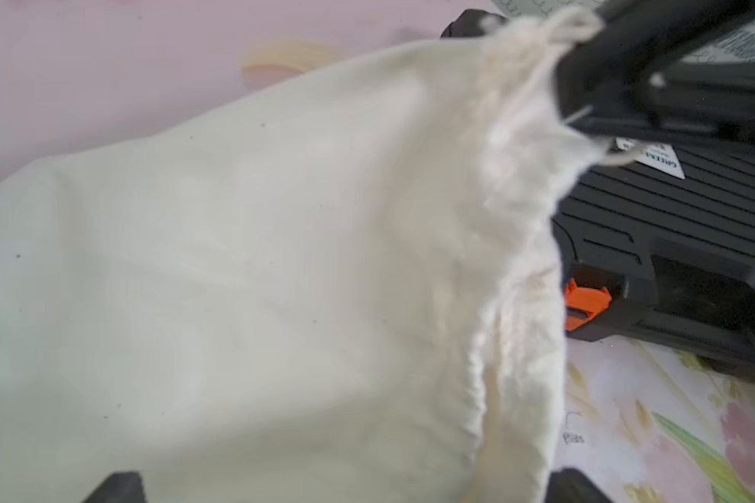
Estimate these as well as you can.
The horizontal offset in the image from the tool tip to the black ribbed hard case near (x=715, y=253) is 29.0 cm to the right.
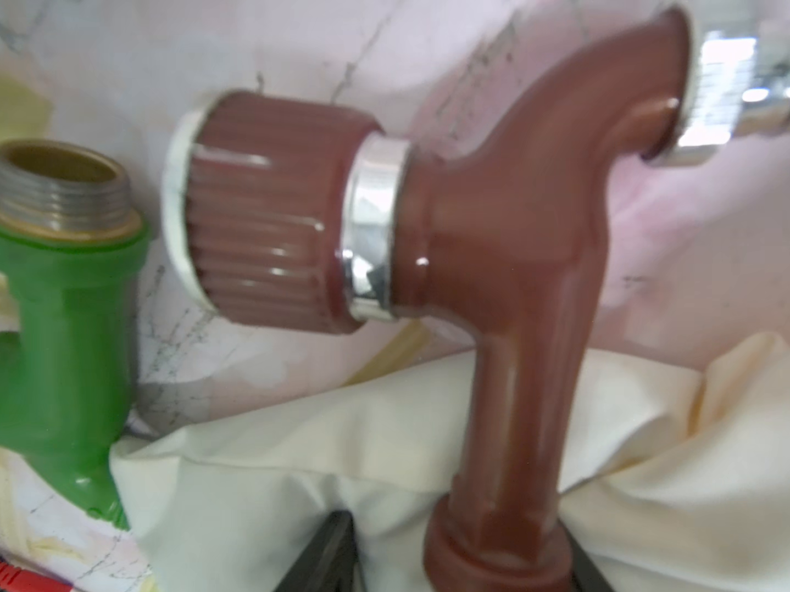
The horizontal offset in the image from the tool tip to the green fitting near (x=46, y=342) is 9.1 cm to the left.
